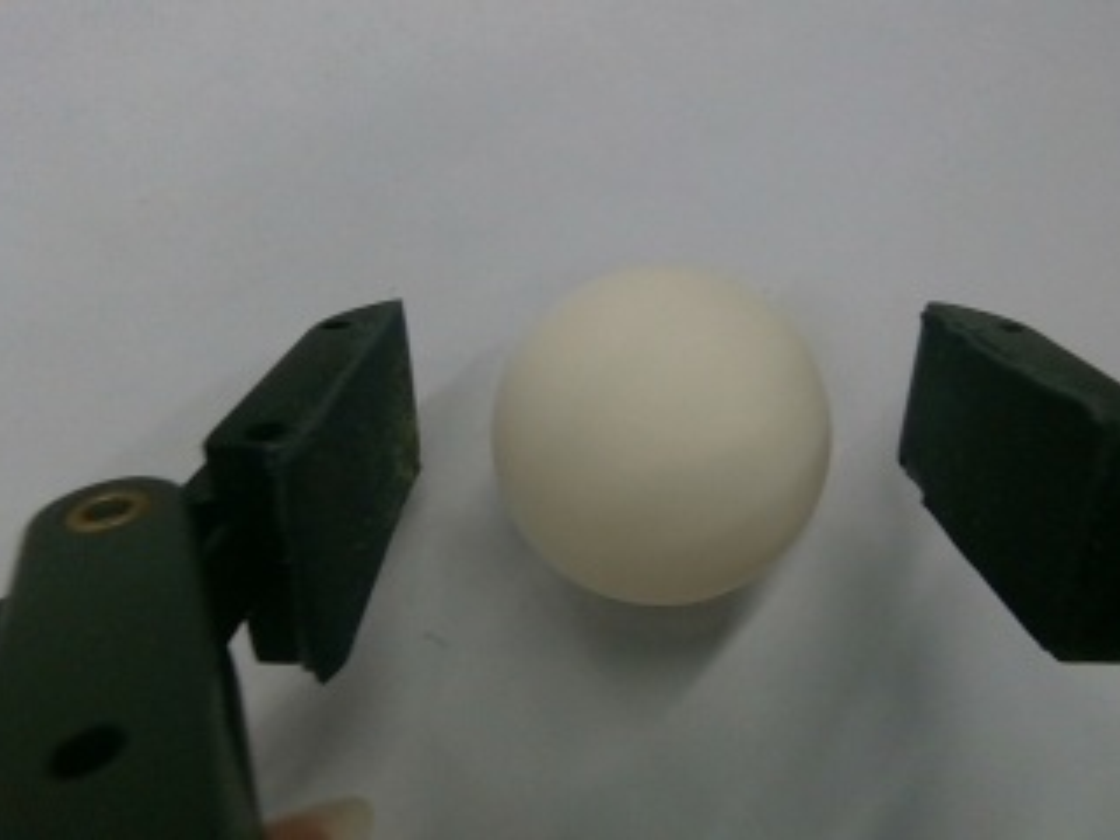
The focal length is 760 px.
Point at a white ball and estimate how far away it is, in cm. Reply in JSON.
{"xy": [663, 432], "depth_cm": 7.6}
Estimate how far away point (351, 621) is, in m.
0.077
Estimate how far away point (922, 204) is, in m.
0.139
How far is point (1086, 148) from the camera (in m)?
0.151
